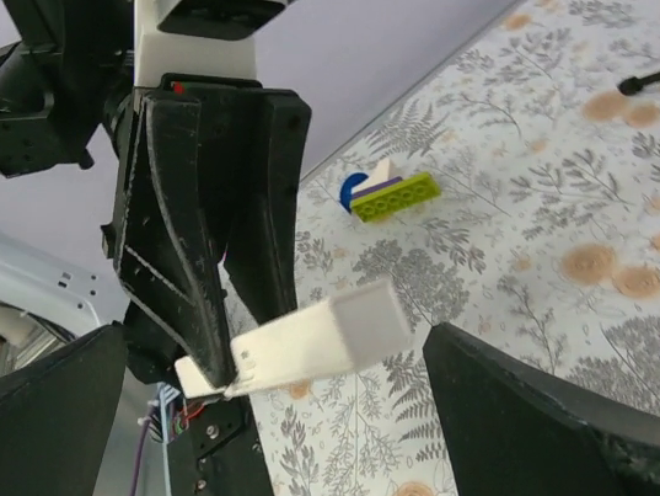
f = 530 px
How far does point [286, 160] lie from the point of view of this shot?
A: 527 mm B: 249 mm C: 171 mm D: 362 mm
B
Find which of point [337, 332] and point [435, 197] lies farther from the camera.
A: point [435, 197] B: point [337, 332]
A
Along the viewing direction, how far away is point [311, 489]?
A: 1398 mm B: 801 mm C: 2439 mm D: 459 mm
D
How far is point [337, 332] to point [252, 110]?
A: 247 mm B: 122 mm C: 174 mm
B
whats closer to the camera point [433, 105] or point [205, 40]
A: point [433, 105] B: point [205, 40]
B
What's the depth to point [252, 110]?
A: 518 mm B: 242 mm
B
